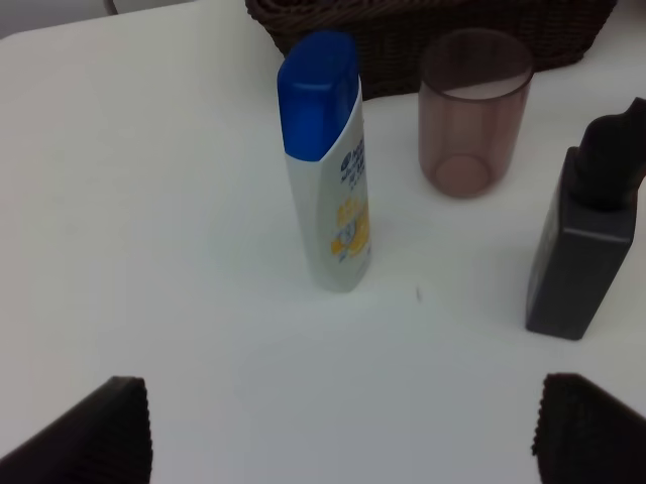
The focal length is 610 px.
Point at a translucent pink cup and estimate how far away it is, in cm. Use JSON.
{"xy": [474, 112], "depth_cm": 37.6}
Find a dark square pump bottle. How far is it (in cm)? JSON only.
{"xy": [585, 253], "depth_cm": 30.5}
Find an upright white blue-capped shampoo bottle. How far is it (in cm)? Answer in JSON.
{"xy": [328, 162], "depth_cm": 32.0}
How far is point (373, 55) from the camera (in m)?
0.480
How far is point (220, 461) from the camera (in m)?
0.364
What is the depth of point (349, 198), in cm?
35.3
